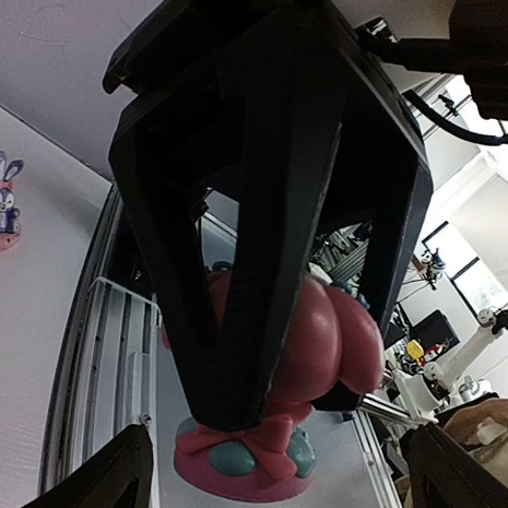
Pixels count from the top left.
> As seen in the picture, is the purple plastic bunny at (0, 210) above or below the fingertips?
The purple plastic bunny at (0, 210) appears above the fingertips in the picture.
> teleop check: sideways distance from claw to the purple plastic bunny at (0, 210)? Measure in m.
My estimate is 0.308 m to the left.
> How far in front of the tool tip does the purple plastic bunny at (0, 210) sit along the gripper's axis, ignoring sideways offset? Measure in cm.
The purple plastic bunny at (0, 210) is 25.1 cm ahead.
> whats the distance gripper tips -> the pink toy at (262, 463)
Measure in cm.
Close to 2.2 cm.
